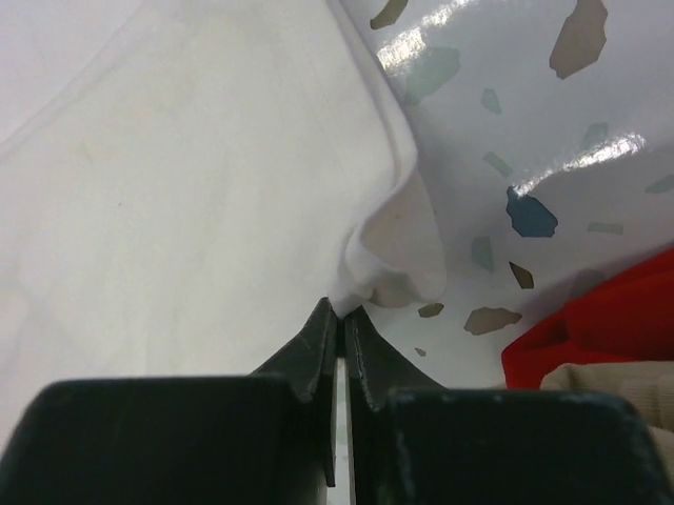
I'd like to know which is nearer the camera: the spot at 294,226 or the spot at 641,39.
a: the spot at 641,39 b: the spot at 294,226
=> a
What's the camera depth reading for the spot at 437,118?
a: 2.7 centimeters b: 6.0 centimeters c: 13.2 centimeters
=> c
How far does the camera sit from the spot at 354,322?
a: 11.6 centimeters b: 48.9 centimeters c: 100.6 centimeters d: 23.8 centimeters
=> a
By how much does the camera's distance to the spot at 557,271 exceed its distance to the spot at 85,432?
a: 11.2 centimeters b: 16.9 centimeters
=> a
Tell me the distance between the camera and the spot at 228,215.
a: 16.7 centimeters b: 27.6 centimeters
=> a
